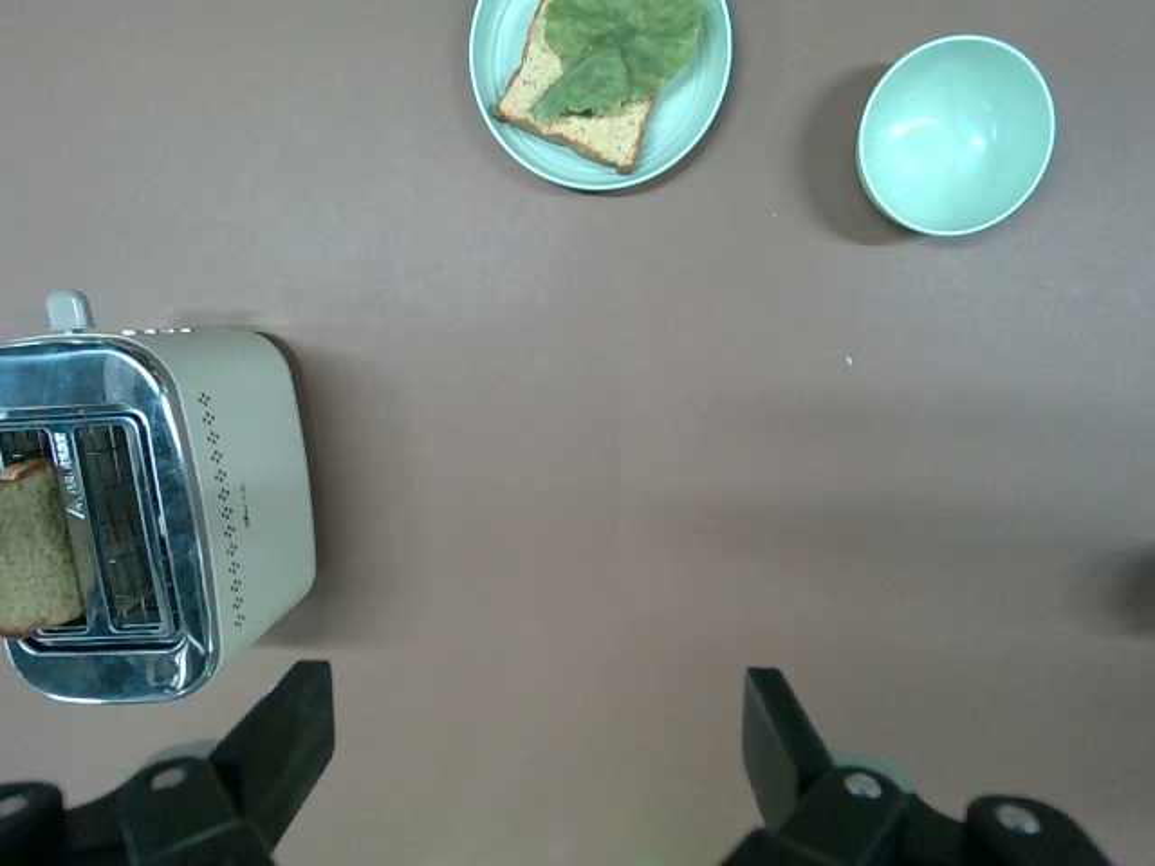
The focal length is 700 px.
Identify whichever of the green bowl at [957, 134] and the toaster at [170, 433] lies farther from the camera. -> the green bowl
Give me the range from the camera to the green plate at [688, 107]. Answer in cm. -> approx. 54.0 centimetres
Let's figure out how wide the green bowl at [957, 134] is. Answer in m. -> approx. 0.138 metres
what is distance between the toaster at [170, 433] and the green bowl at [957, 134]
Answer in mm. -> approx. 602 millimetres
